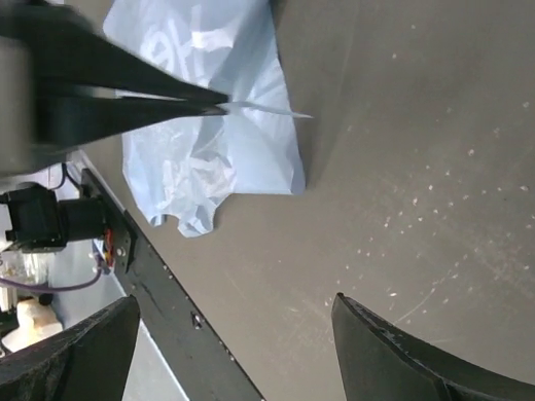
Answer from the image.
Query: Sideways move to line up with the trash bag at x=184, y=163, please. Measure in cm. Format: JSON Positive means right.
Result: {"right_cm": -5.3}
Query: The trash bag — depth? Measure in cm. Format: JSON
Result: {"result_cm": 38.9}
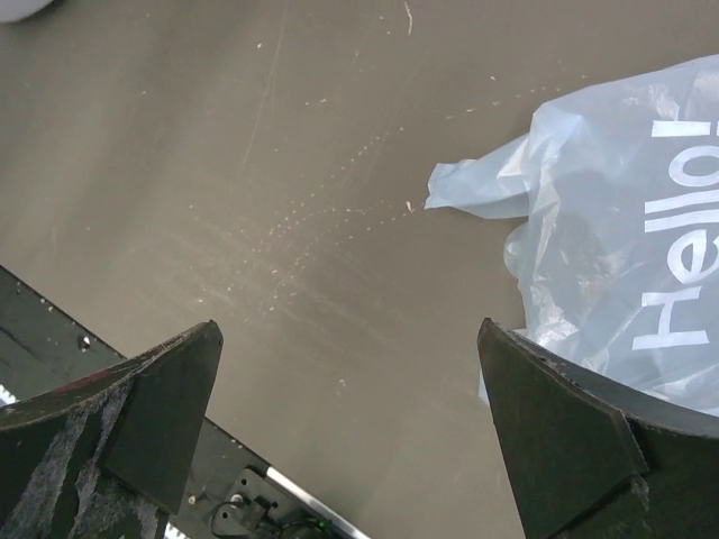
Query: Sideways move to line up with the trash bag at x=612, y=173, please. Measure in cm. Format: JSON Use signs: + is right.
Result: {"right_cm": 21.4}
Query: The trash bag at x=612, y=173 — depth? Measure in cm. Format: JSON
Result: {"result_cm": 36.1}
